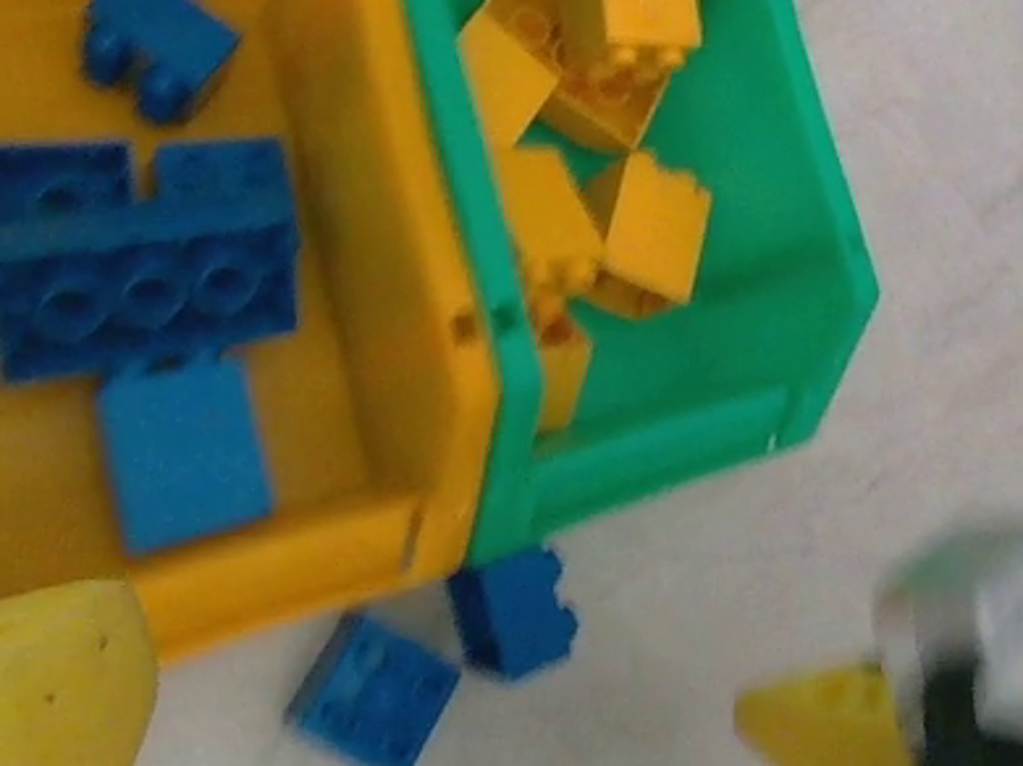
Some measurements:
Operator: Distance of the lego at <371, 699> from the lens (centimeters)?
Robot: 25.8
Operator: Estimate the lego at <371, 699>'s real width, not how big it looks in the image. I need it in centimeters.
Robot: 3.5
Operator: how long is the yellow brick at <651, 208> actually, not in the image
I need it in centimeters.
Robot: 5.1
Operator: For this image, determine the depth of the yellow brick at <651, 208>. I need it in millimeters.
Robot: 316
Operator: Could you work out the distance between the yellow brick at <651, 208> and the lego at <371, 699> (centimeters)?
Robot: 15.5
